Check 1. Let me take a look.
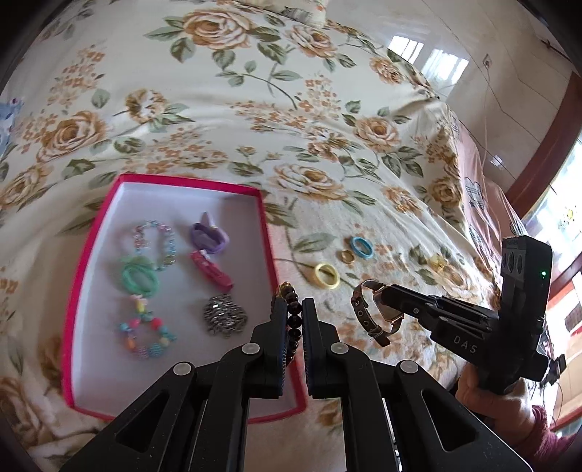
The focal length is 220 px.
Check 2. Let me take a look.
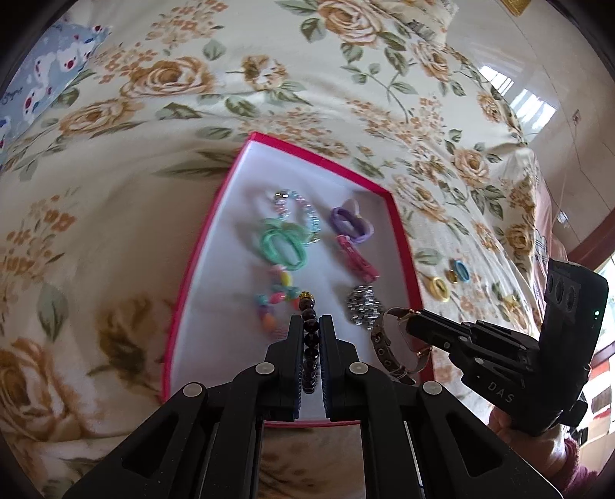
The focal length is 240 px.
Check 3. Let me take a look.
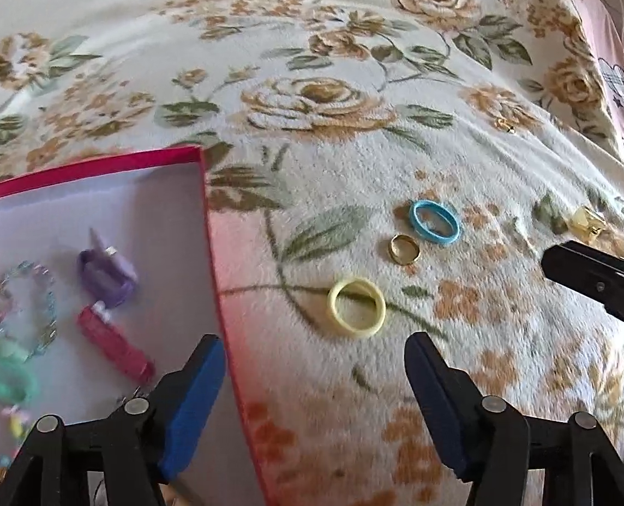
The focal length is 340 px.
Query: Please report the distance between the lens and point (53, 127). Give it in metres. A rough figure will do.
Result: 0.26
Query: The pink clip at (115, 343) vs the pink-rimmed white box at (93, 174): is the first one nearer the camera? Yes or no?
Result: Yes.
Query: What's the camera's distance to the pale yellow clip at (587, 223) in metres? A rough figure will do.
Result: 0.26
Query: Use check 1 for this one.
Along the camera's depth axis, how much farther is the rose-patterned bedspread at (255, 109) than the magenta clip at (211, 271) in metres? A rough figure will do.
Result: 0.25
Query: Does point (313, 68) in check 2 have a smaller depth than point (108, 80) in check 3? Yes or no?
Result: No.
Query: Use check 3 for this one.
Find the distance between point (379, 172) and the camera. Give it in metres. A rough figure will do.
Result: 0.27
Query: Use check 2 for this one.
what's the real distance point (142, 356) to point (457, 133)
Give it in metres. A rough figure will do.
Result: 0.84
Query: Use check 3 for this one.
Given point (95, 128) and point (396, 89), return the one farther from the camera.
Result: point (396, 89)
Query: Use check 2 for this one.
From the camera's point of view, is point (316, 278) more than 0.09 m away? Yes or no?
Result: Yes.
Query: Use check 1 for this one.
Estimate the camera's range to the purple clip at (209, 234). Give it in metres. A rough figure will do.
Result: 0.25
